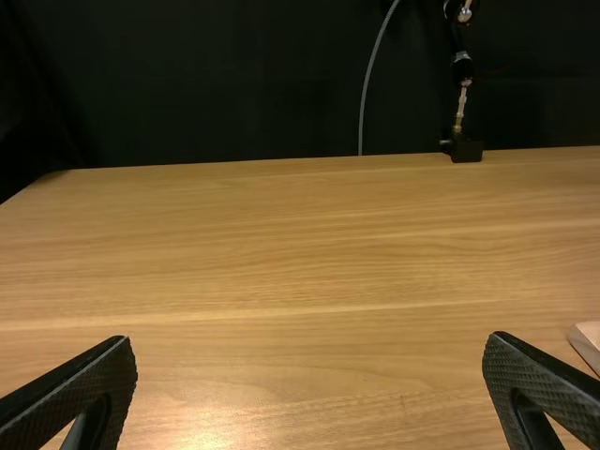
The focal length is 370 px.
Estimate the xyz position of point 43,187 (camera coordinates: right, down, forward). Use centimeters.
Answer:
(-39.6, -5.5, 55.3)

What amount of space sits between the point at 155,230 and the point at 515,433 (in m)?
0.425

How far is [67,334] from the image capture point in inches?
11.72

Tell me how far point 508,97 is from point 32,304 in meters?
0.787

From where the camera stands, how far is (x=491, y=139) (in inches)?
28.33

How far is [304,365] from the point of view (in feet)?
0.866

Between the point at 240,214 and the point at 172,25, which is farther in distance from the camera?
the point at 172,25

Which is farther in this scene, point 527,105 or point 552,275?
point 527,105

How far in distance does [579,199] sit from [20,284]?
64.5cm

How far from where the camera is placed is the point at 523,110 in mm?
694

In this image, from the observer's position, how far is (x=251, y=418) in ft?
0.756

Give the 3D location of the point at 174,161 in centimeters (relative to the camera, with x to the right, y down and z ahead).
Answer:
(-24.5, -11.8, 70.0)

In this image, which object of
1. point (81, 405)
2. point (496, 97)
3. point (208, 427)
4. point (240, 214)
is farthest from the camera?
point (496, 97)

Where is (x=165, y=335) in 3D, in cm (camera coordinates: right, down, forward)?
(-11.1, 9.0, 29.4)

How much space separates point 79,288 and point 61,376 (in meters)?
0.329

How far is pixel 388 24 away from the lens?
601mm

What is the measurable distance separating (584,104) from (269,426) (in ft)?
2.657

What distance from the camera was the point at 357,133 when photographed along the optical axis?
2.267ft

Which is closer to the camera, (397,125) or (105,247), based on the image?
(105,247)

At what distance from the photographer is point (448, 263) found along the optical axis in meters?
0.358

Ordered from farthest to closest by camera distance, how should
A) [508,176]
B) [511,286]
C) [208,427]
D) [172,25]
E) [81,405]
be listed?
[172,25] → [508,176] → [511,286] → [208,427] → [81,405]

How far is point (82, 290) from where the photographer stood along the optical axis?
345 millimetres

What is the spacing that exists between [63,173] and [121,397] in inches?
25.21
